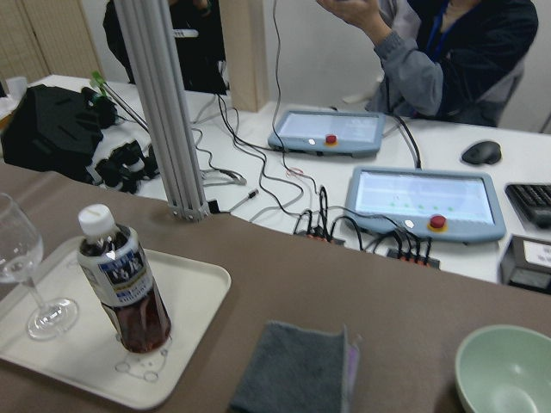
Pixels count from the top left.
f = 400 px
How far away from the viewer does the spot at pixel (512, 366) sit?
441 millimeters

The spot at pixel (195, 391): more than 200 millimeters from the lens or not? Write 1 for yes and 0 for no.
1

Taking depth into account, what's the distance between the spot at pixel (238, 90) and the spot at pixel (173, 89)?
732 millimeters

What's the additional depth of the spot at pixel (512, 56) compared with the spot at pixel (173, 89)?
430 millimeters

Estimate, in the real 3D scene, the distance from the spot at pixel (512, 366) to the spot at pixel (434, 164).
606 millimeters

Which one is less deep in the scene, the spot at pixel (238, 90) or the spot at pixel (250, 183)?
the spot at pixel (250, 183)

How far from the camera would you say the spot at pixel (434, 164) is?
966 millimeters

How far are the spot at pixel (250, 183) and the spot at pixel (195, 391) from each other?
572 millimeters

